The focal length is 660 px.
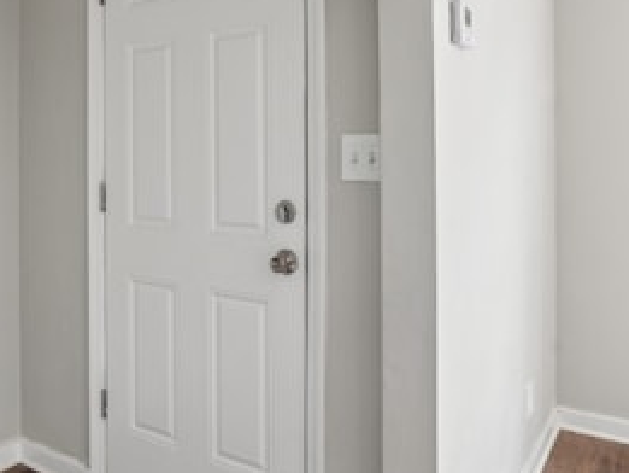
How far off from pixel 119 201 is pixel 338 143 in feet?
2.84

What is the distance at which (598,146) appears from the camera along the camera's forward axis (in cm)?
310

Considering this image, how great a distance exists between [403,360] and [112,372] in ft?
3.78

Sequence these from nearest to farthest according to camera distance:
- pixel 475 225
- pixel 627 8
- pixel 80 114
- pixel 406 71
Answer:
pixel 406 71 → pixel 475 225 → pixel 80 114 → pixel 627 8

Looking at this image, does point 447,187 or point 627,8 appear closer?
point 447,187

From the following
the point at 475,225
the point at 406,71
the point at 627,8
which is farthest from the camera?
the point at 627,8

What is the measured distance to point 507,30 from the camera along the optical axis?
2.20m

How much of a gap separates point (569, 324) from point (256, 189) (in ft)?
6.20

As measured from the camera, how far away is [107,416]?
2.31m

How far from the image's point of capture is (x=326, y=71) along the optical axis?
1.78m

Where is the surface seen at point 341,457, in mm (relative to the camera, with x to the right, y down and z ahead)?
(50, 587, 1861)

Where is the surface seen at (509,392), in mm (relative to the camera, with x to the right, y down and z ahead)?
(604, 497, 2352)

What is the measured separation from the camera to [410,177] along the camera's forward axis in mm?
1585

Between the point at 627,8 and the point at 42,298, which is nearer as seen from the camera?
the point at 42,298

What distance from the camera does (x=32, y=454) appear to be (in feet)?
8.22

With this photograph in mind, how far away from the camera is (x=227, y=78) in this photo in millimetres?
1950

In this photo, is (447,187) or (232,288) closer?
(447,187)

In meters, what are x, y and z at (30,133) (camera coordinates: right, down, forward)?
(-1.13, -0.41, 2.42)

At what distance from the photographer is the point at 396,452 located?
166 centimetres

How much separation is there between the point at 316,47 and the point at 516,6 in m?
0.90

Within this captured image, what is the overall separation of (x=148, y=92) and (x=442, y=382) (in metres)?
1.26

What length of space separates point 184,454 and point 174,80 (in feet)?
3.98

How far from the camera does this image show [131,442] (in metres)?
2.26
